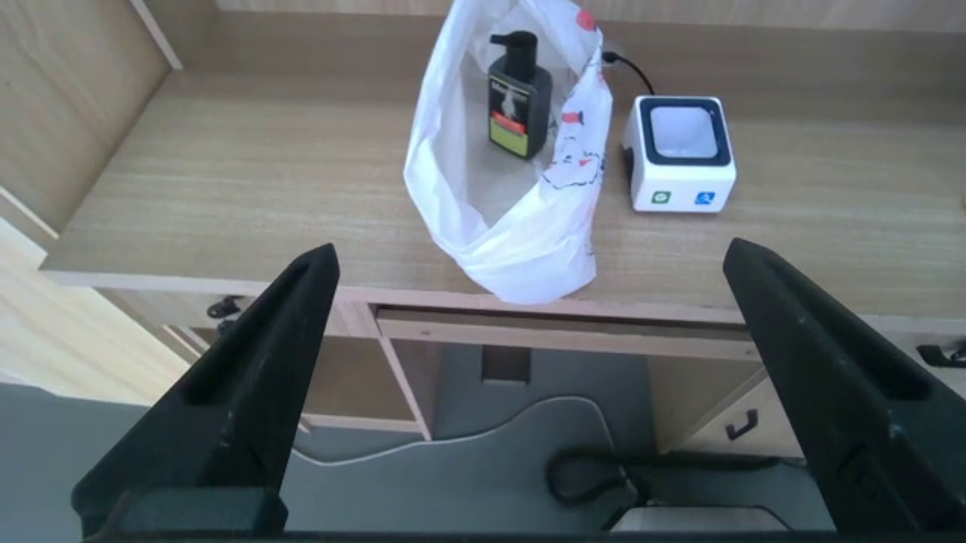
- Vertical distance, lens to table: 41.2 centimeters.
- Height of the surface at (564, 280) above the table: 3.9 centimeters.
